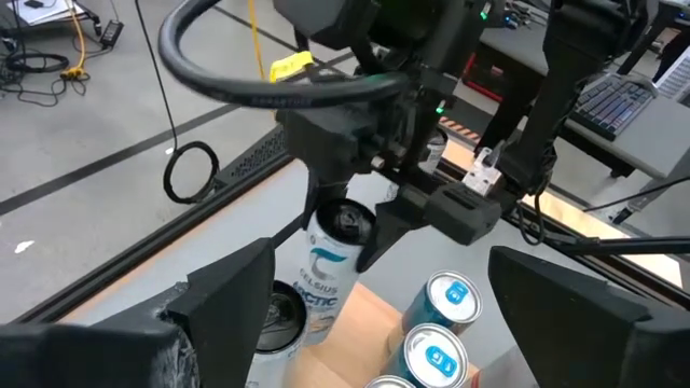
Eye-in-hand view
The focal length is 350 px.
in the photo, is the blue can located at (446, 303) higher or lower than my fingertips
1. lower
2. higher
1
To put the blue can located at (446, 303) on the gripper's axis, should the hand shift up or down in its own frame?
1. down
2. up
1
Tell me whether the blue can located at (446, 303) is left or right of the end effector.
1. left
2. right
2
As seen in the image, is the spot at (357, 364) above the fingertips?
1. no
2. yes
1
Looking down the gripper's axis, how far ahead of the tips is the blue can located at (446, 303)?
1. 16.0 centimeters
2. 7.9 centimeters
1
